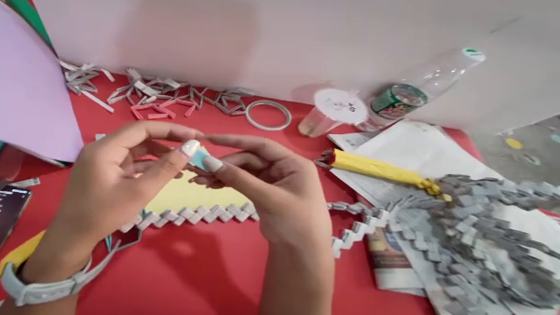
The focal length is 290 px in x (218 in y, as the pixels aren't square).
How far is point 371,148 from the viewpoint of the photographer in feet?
1.967

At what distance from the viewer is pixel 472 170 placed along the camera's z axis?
68.4cm

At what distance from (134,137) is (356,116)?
0.400 metres

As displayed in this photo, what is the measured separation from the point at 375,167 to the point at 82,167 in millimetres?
475

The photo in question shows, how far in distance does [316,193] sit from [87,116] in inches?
15.97

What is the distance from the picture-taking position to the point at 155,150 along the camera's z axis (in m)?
0.219

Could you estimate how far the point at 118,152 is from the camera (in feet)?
0.557

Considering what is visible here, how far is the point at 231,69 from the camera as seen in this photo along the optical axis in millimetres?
498

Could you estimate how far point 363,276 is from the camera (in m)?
0.481

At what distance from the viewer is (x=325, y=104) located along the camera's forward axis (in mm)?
496

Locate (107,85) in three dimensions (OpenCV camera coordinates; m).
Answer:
(-0.309, -0.173, 0.462)

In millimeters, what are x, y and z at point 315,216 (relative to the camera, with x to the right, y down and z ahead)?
(22, 54, 224)

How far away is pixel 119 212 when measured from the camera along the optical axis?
171 mm

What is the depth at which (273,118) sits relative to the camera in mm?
570

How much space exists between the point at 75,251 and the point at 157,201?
255 mm

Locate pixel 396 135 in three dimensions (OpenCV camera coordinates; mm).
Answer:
(209, -58, 639)

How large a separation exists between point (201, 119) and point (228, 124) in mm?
52
